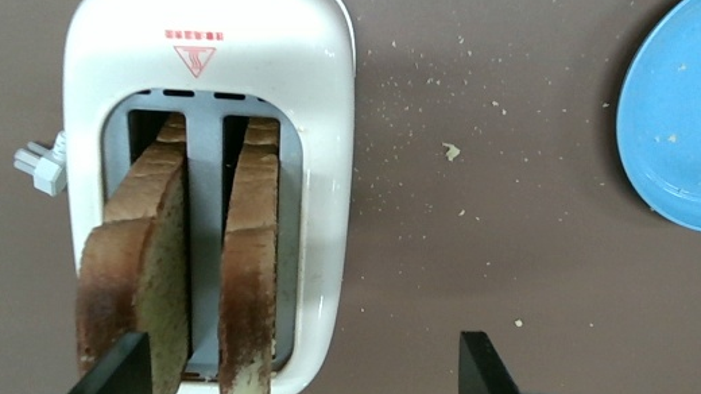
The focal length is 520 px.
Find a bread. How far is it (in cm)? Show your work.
Position in the image: (247, 304)
Opposite edges: (222, 282), (274, 283)
Size in pixels = √((274 − 222)² + (283 − 282)²) = 52 px
Real size ≈ 1.7 cm
Depth = focal length × real size / size in pixels = 520 × 1.7 / 52 = 17.0 cm
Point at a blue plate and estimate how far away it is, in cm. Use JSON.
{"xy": [693, 97], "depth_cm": 38.2}
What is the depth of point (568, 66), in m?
0.381
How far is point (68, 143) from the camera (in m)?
0.229
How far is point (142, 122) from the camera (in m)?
0.240
